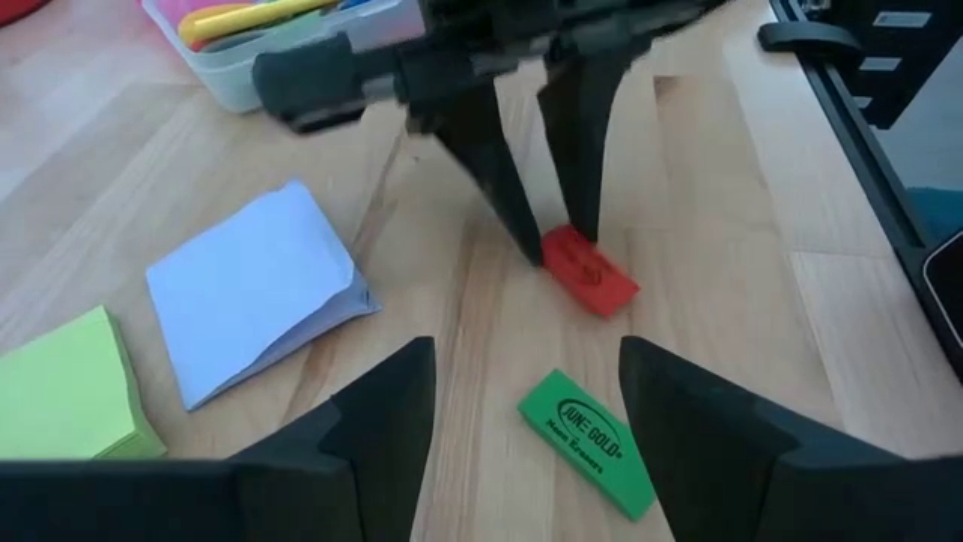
**Distance of the printed orange eraser @ <596, 283> from the lens? [cm] Number only.**
19.0

**I'd like to know which is nearer the camera: the pale-blue notepad @ <259, 285> or the green eraser @ <574, 422>.**
green eraser

**Does the pale-blue notepad @ <259, 285> stretch wider than 10 cm?**
no

**Any idea how far the pale-blue notepad @ <259, 285> is from the printed orange eraser @ <596, 283>? [cm] Number only.**
13.1

